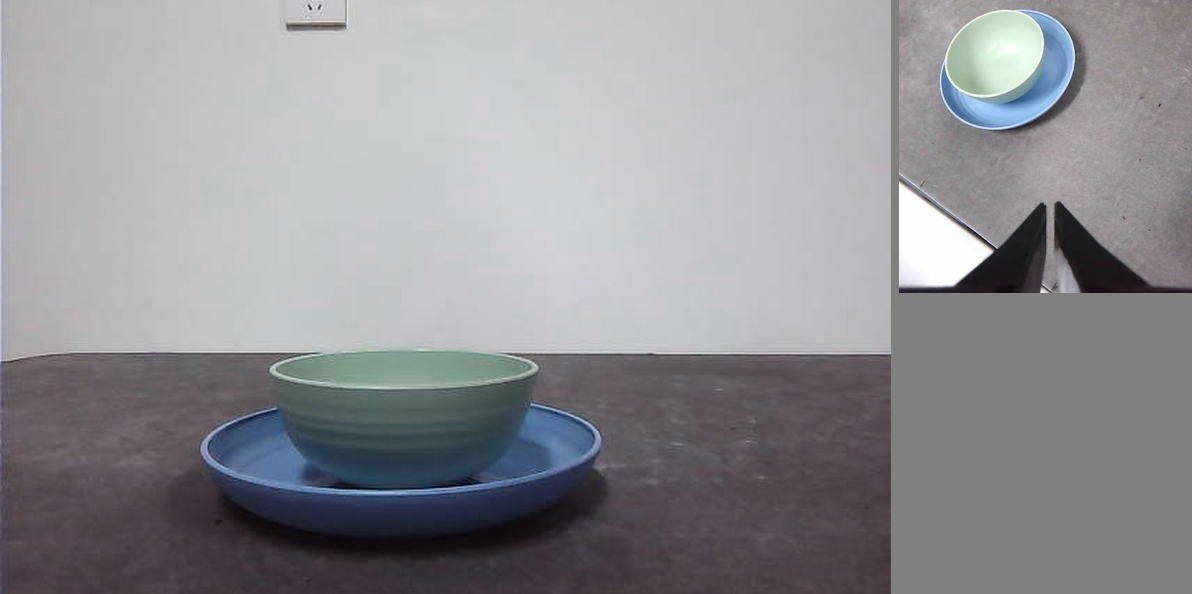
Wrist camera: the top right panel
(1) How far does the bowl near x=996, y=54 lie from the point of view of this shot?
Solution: In camera coordinates, the bowl near x=996, y=54 has a depth of 41.8 centimeters.
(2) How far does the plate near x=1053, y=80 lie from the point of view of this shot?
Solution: In camera coordinates, the plate near x=1053, y=80 has a depth of 38.8 centimeters.
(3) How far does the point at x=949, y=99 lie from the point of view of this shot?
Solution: In camera coordinates, the point at x=949, y=99 has a depth of 39.8 centimeters.
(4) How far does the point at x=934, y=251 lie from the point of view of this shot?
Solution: In camera coordinates, the point at x=934, y=251 has a depth of 34.4 centimeters.
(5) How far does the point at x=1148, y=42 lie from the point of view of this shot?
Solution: In camera coordinates, the point at x=1148, y=42 has a depth of 38.3 centimeters.
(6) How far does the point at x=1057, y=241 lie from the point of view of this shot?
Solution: In camera coordinates, the point at x=1057, y=241 has a depth of 10.7 centimeters.
